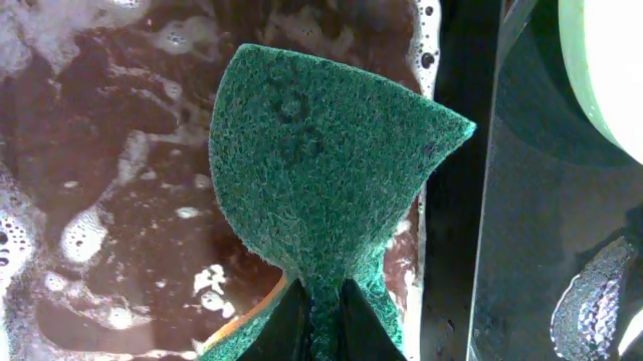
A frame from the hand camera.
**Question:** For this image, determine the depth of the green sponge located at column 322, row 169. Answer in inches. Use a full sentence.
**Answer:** The z-distance from the camera to the green sponge located at column 322, row 169 is 3.1 in.

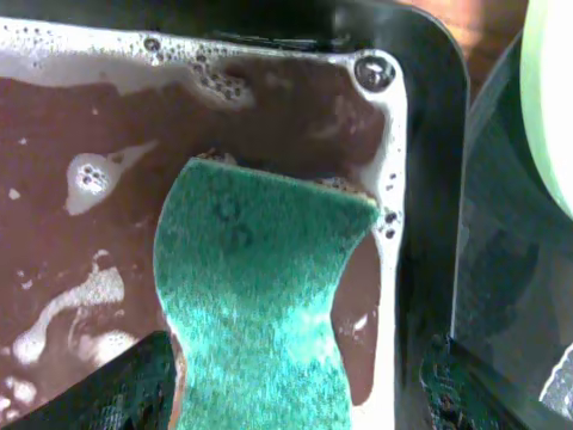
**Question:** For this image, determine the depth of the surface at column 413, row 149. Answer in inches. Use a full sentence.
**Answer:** The z-distance from the camera to the surface at column 413, row 149 is 5.9 in.

